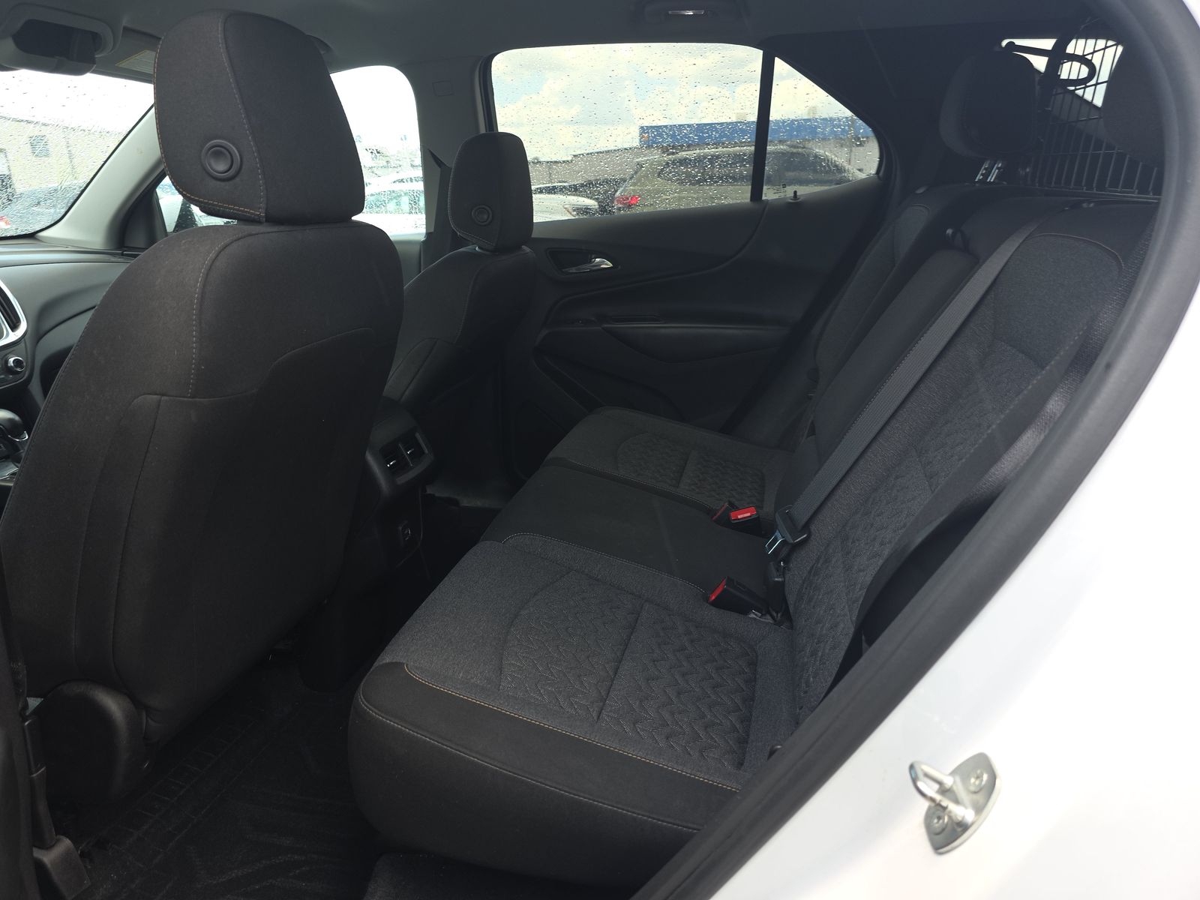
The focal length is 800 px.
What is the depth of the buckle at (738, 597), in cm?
116.0
